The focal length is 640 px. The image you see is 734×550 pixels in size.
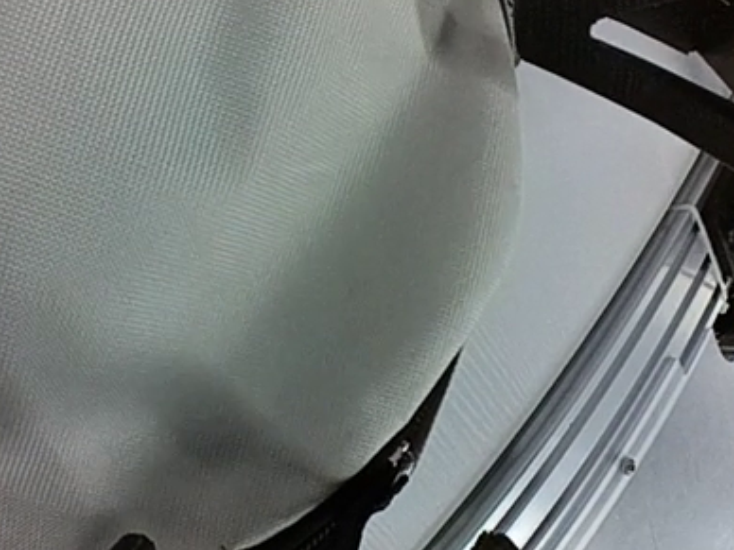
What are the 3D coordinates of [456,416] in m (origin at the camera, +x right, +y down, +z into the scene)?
(0.046, 0.072, 0.320)

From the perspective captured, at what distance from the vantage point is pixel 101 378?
0.10m

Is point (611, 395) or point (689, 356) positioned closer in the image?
point (611, 395)

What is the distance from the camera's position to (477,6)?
0.14m

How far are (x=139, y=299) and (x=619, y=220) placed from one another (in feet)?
1.17

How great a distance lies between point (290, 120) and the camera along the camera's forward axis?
0.370ft

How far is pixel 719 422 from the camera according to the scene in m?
0.47

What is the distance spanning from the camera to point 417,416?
134 mm

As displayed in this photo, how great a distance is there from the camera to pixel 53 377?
9.2cm

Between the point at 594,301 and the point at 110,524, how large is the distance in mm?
333

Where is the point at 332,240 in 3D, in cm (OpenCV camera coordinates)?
(-0.7, -0.7, 12.4)

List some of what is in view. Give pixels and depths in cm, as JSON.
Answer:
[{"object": "aluminium rail", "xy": [587, 420], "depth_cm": 36.4}]

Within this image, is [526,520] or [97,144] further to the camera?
[526,520]

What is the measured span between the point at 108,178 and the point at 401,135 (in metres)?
0.06

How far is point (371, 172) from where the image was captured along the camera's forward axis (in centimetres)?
12.6

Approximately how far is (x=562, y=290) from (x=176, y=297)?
29.6cm

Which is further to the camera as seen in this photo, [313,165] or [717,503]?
[717,503]

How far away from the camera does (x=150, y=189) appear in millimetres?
97
